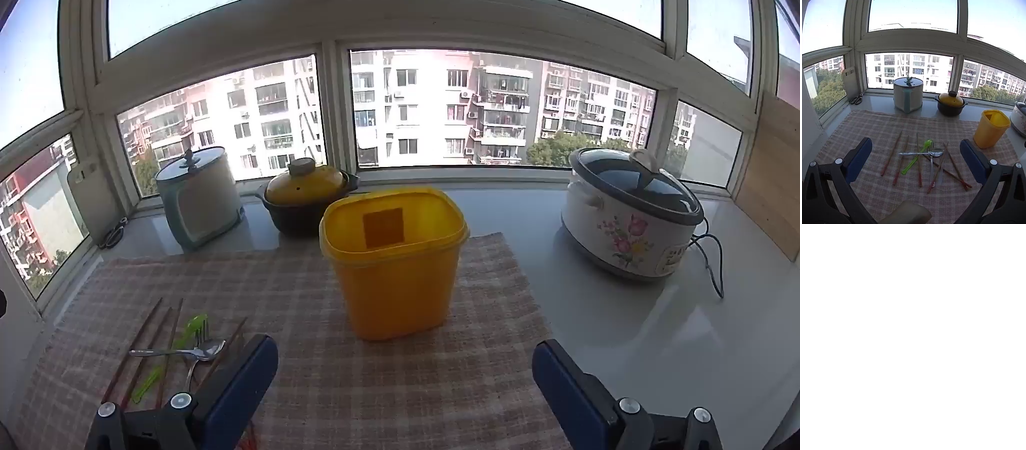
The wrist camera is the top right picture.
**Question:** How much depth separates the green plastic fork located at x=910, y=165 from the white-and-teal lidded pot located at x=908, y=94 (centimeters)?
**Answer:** 17

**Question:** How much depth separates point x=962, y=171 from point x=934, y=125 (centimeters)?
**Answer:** 20

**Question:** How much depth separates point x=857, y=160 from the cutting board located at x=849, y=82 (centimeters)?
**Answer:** 54

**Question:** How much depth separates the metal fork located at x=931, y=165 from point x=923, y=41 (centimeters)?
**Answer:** 19

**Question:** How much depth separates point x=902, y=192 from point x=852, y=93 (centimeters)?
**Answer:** 42

